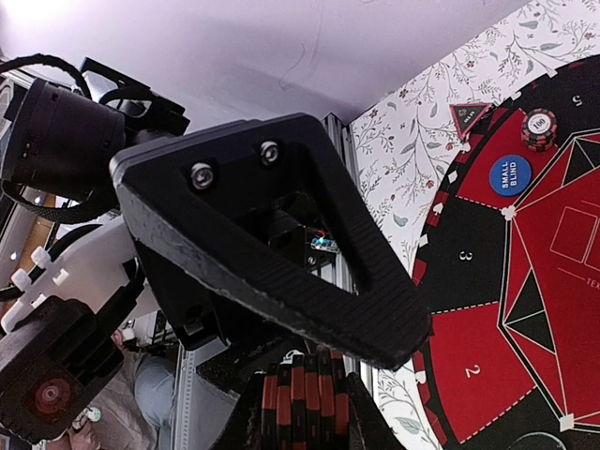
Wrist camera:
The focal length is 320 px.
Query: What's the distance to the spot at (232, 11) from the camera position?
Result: 0.438 meters
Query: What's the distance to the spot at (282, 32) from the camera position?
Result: 0.472 meters
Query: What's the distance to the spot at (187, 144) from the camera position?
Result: 0.080 meters
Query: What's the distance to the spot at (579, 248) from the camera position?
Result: 0.206 meters
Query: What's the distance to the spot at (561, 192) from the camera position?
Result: 0.235 meters
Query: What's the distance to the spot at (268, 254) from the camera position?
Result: 0.067 meters
